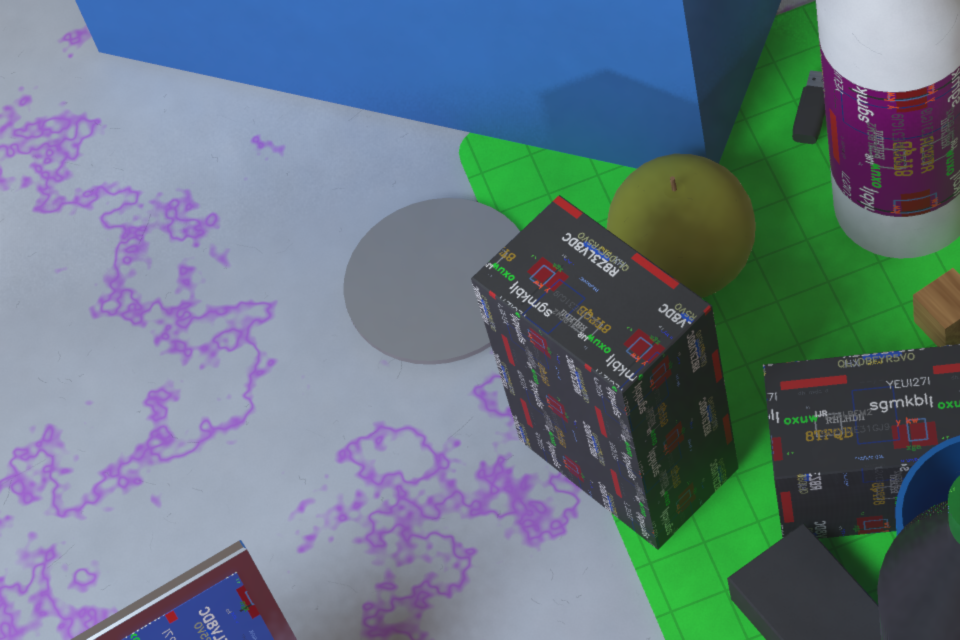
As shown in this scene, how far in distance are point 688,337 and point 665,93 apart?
210 millimetres

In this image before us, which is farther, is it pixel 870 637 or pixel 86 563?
pixel 86 563

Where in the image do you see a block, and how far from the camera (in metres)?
[940, 309], 1.388 metres

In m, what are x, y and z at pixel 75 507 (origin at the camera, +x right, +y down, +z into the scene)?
(-0.215, 0.100, 1.443)

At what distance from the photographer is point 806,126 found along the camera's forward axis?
1481 millimetres

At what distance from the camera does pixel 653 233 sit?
1.393m

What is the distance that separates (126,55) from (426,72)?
0.679ft

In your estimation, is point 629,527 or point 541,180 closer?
point 629,527

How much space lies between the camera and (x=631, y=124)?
1459mm

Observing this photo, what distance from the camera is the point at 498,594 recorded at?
1.376 meters

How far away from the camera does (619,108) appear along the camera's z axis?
57.08 inches

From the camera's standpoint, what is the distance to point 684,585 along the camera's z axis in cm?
135.9

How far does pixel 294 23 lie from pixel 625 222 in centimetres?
22.9

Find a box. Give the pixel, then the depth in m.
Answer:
(609, 369), 1.243 m

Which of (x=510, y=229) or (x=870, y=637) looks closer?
(x=870, y=637)

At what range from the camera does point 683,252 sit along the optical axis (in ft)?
4.566

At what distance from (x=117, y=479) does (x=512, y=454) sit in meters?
0.213

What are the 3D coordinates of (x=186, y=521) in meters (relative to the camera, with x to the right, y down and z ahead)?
(-0.155, 0.106, 1.427)

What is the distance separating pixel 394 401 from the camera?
1.445 metres
